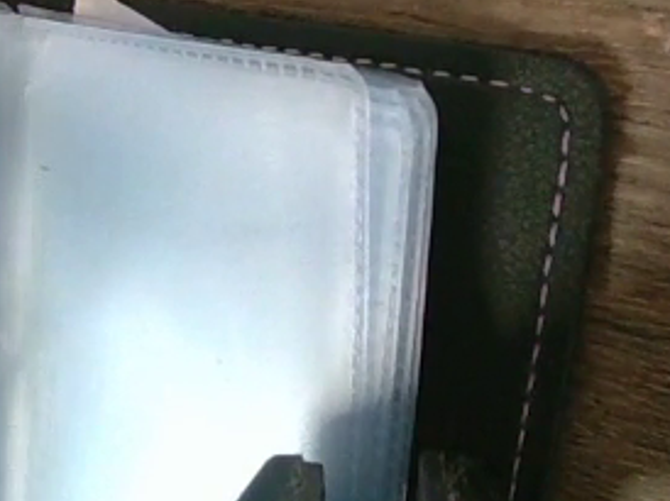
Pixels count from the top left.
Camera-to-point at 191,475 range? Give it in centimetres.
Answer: 11.1
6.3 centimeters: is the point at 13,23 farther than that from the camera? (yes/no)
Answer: yes
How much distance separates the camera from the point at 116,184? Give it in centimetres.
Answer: 10.9
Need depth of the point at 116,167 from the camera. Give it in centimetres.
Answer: 10.8
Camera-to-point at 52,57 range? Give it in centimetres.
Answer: 11.1
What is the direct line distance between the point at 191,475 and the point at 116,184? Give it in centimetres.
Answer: 3.4
